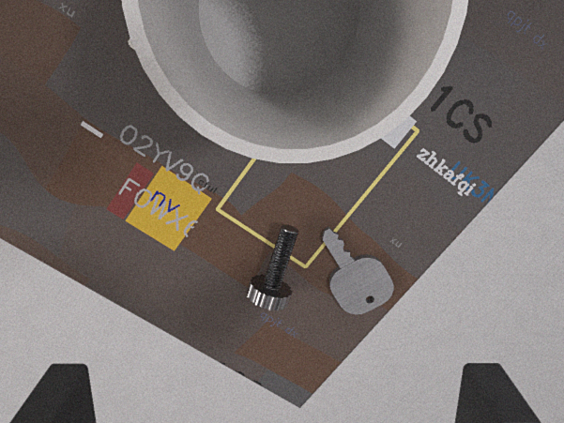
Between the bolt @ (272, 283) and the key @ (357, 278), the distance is 39 mm.
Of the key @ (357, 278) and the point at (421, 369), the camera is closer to the key @ (357, 278).
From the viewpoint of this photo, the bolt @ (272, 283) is 207 mm away.
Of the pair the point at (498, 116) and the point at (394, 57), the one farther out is the point at (498, 116).
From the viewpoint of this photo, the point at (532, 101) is 197 mm away.
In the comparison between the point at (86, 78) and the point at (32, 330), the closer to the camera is the point at (86, 78).
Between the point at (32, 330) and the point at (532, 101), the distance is 1358 mm.
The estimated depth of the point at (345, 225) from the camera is 213 mm.
